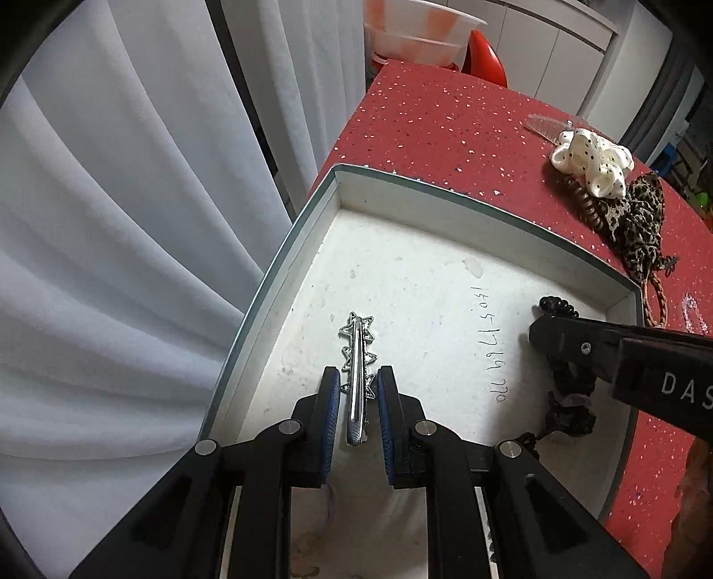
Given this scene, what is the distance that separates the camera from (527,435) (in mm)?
106

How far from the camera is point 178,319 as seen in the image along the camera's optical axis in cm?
27.8

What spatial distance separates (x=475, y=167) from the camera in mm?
177

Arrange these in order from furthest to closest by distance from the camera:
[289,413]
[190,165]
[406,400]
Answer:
[190,165] > [289,413] > [406,400]

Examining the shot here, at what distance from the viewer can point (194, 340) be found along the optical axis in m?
0.323

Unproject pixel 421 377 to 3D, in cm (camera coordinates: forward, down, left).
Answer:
(12.4, 3.4, -3.0)

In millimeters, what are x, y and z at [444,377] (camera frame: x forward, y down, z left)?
(123, 35, -41)

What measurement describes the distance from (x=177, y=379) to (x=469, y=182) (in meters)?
0.370

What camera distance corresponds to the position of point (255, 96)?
1.142ft

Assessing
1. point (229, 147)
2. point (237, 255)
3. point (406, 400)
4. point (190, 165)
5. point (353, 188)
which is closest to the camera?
point (406, 400)

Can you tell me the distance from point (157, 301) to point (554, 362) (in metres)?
0.341

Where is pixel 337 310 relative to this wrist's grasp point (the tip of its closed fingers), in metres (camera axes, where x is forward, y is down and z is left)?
(0.006, -0.032, 0.010)

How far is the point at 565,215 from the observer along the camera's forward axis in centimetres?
16.2

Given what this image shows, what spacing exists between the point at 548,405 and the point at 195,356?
0.383 m

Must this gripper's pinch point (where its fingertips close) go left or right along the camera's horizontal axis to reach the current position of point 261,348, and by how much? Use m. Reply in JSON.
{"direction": "left", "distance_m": 0.045}

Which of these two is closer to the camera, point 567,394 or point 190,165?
point 567,394

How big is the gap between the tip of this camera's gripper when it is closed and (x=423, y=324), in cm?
4.1

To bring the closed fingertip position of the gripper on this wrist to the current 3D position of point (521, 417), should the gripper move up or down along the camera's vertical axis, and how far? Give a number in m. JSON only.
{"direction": "down", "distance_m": 0.022}

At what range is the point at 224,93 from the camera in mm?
212

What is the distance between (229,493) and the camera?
0.059 metres

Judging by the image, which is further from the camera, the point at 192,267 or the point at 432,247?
the point at 192,267

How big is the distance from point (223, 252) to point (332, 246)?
9.45 inches

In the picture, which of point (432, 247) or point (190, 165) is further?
point (190, 165)

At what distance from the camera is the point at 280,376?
12.6 centimetres

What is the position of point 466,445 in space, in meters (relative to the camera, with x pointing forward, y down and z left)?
(0.070, 0.042, -0.032)

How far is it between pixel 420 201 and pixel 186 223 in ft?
0.805

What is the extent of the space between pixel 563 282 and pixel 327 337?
147 millimetres
